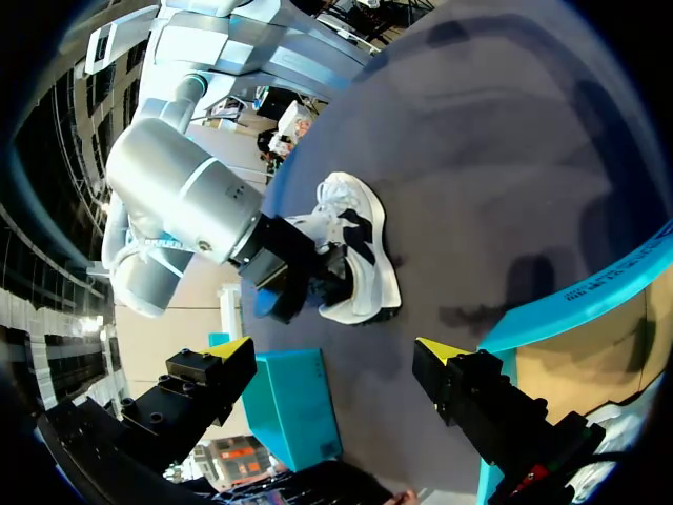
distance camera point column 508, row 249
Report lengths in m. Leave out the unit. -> 0.213
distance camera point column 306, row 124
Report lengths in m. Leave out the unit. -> 2.086
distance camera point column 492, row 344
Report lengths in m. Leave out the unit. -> 0.115
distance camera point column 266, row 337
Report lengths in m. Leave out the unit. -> 0.782
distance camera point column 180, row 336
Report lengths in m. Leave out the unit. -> 1.721
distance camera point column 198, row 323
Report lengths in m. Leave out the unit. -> 1.871
